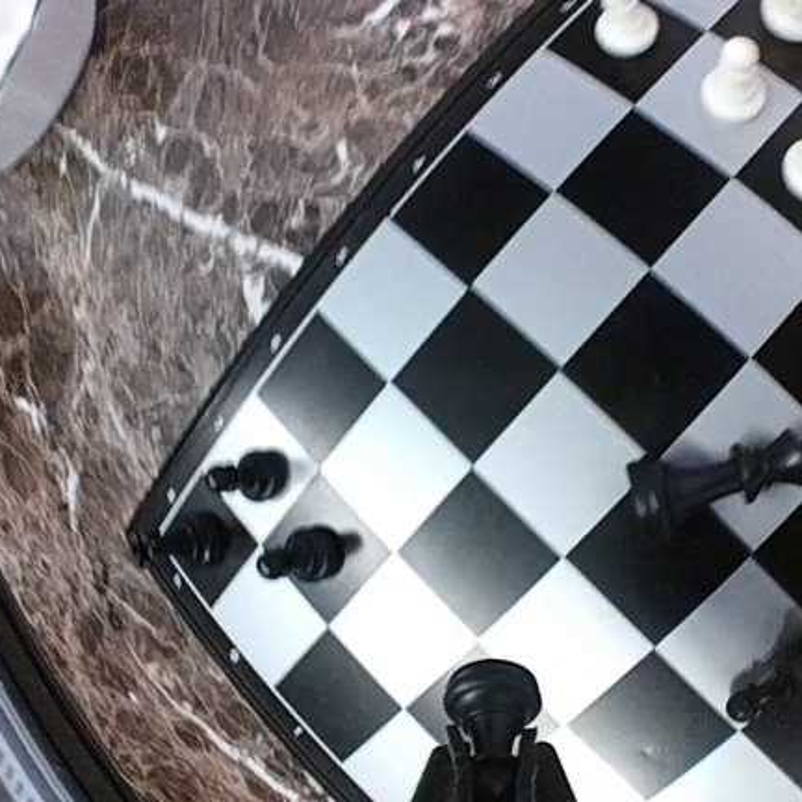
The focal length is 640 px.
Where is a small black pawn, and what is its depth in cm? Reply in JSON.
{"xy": [310, 556], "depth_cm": 16.3}
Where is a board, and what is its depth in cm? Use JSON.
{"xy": [578, 283], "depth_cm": 14.9}
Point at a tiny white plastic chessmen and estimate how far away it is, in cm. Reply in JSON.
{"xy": [732, 88], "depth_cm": 12.7}
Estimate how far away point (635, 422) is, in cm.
14.5
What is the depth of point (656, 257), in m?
0.14
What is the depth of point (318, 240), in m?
0.19
